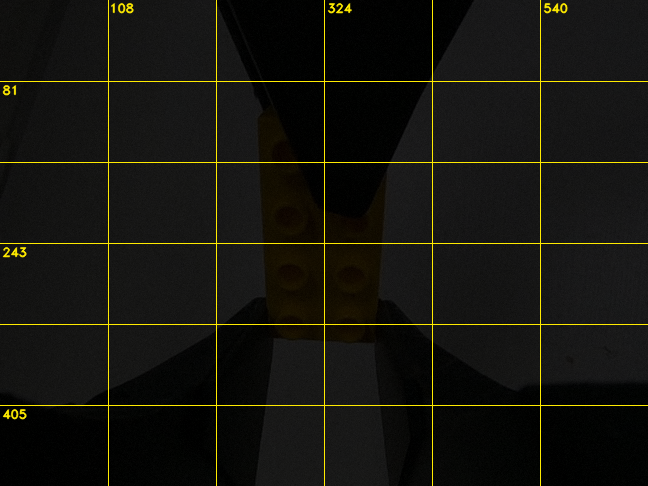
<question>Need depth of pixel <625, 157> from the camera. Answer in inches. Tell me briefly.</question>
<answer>Looks like 13.9 inches.</answer>
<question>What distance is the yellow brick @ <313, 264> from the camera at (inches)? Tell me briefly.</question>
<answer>Roughly 5.0 inches from the viewpoint.</answer>
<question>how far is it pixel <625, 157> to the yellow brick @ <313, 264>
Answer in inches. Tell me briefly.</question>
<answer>Somewhere around 13.2 inches.</answer>
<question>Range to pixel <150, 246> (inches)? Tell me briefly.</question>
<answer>Pixel <150, 246> sits about 15.5 inches away.</answer>
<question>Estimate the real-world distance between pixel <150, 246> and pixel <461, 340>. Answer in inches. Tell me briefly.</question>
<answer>Roughly 10.3 inches.</answer>
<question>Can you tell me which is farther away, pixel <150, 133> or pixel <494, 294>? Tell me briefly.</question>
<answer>Pixel <150, 133> is deeper.</answer>
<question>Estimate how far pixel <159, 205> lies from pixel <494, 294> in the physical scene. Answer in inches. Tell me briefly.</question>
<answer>Straight line: 11.1 inches.</answer>
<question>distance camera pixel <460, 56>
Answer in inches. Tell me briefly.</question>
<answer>Estimated at 15.5 inches.</answer>
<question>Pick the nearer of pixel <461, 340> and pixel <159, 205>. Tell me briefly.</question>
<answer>Pixel <461, 340> is closer to the camera.</answer>
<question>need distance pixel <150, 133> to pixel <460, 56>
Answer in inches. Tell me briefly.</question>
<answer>Around 10.9 inches.</answer>
